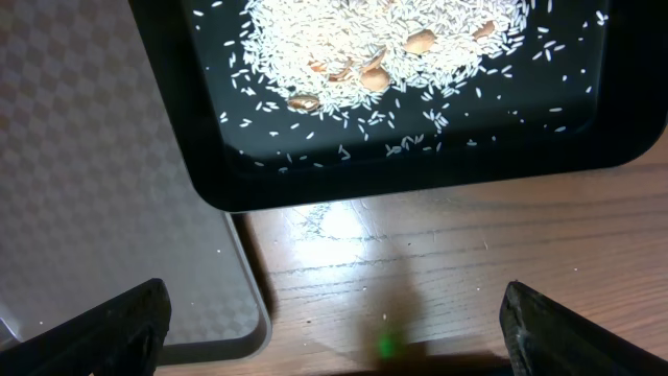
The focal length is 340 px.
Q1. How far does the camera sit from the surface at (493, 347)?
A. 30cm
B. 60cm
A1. A. 30cm

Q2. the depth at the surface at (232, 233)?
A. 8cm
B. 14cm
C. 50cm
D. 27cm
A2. D. 27cm

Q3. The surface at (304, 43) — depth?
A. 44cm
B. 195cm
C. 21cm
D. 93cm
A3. C. 21cm

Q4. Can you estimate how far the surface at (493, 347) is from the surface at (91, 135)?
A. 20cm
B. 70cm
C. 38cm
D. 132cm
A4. C. 38cm

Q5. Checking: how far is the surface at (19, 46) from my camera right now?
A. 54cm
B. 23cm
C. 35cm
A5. B. 23cm

